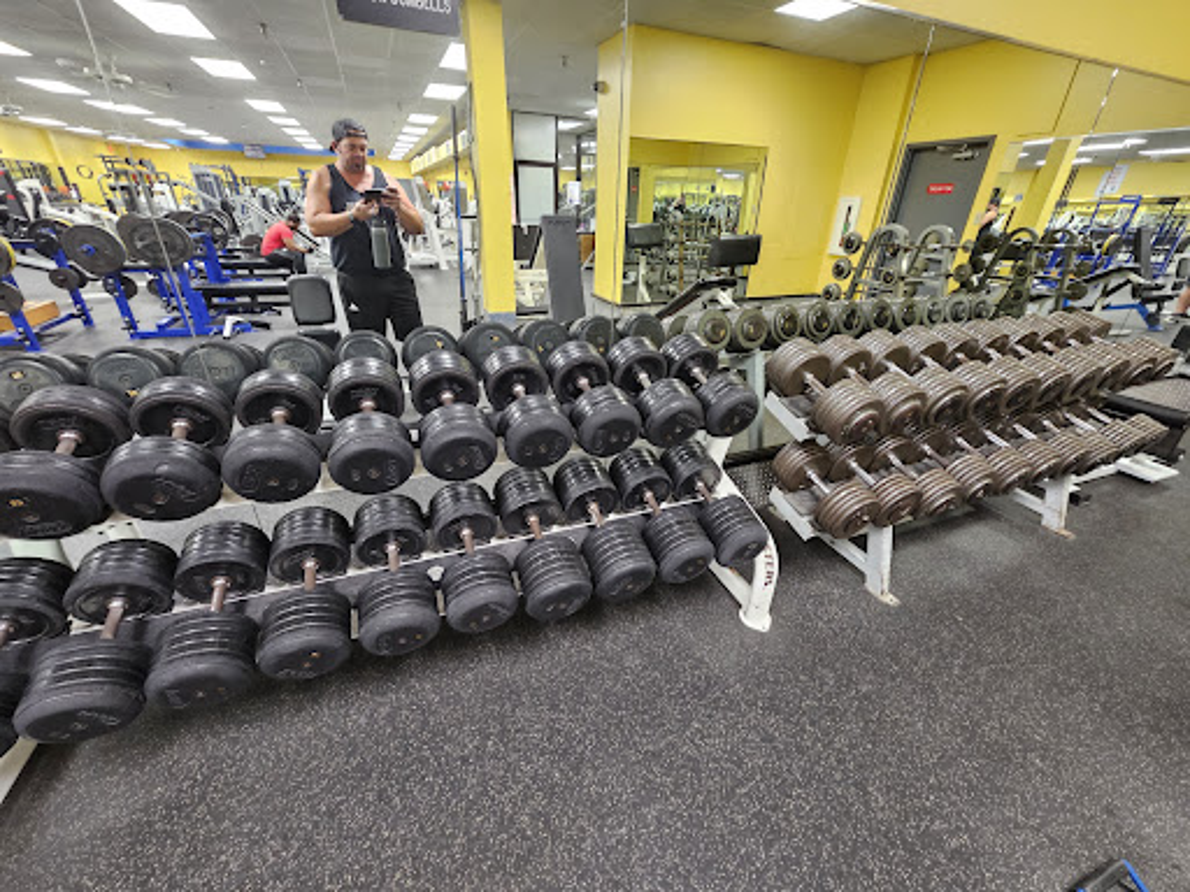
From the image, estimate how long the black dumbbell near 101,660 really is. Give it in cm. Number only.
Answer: 36.0
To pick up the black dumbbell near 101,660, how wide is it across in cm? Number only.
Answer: 17.3
